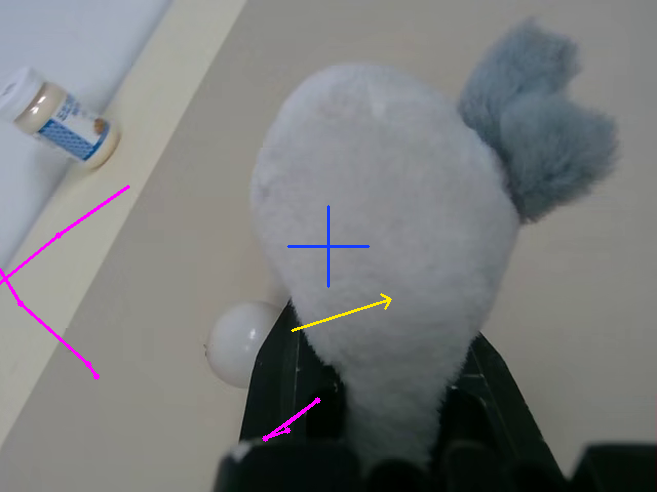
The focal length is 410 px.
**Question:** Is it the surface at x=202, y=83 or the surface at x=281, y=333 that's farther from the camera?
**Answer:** The surface at x=202, y=83

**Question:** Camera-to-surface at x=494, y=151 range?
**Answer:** 6.7 cm

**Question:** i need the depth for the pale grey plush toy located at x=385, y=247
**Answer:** 5.9 cm

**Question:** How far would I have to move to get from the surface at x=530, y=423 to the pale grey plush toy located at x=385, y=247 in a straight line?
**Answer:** 3.4 cm

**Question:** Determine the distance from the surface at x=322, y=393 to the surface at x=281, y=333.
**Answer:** 1.6 cm

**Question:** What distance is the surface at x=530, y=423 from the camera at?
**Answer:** 6.0 cm

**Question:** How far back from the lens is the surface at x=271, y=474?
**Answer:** 5.0 cm

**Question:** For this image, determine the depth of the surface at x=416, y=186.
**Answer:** 6.1 cm

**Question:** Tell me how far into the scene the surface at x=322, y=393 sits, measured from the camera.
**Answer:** 5.8 cm

